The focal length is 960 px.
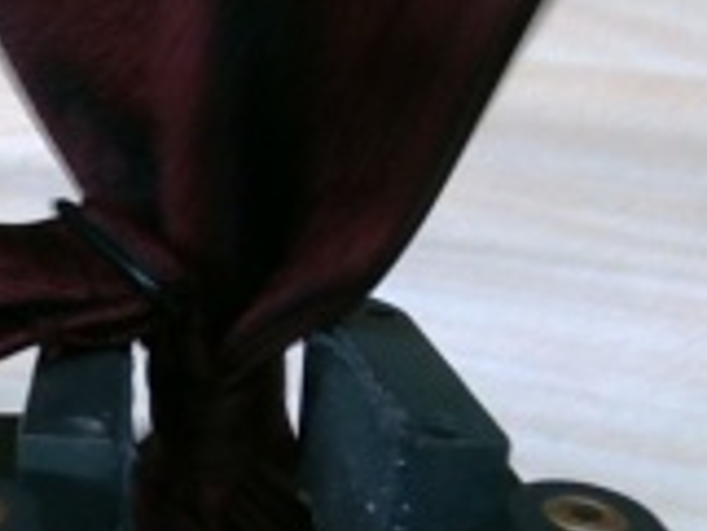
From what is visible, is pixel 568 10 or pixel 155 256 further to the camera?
pixel 568 10

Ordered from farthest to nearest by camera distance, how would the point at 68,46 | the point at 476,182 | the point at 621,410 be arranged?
the point at 476,182
the point at 621,410
the point at 68,46

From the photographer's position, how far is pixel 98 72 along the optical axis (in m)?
0.092

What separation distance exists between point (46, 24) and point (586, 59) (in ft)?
0.653

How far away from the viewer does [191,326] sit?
0.311 ft

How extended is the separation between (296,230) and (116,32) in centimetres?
2.6

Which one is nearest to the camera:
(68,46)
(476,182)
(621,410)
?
(68,46)

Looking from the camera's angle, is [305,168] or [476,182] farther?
[476,182]

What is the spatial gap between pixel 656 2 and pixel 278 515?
0.212 m

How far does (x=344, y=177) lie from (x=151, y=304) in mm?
23

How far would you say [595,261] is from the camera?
24.7cm

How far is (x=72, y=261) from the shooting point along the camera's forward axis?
95 mm

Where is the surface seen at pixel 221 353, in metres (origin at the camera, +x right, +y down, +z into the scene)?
(-0.013, 0.009, 0.095)

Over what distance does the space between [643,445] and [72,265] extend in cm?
16.9

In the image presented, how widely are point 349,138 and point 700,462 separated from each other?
16.4 centimetres

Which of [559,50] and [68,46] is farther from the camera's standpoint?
[559,50]

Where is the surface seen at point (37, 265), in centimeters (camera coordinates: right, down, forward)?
(-3.2, 0.0, 9.4)

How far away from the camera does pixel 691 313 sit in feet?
0.794

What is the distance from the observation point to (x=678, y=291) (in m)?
0.244

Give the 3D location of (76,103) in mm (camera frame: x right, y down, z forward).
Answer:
(-28, -16, 93)

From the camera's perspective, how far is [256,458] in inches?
3.98

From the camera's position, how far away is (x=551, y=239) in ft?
0.819

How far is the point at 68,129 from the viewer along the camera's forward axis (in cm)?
9.4
